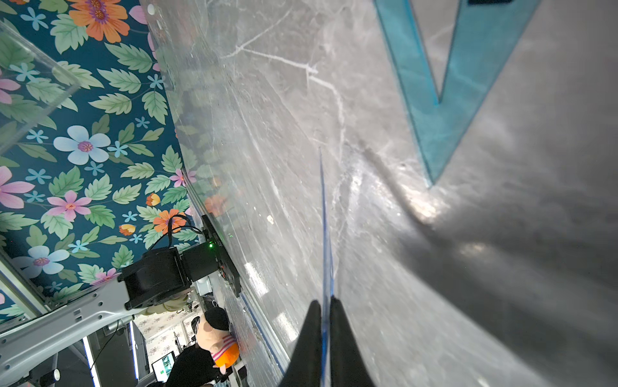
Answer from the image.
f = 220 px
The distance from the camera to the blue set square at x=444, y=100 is 7.1 cm.
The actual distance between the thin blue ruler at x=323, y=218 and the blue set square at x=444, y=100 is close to 9.1 cm.
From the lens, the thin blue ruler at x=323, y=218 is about 14.1 cm away.
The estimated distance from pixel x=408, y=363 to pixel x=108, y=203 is 78.5 cm.
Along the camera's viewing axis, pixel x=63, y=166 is 50.5 cm out.
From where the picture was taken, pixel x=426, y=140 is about 7.9 cm away.
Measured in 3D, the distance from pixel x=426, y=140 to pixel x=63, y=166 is 76.7 cm.
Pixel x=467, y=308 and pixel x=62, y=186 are 80.3 cm apart.
